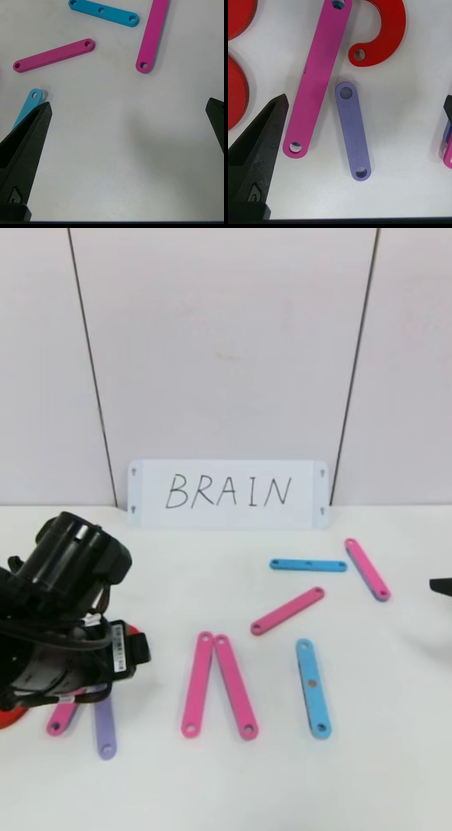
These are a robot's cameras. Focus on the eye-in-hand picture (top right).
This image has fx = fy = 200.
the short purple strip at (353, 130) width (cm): 1.8
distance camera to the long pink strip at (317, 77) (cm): 15.3
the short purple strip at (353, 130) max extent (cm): 8.7
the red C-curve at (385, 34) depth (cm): 15.6
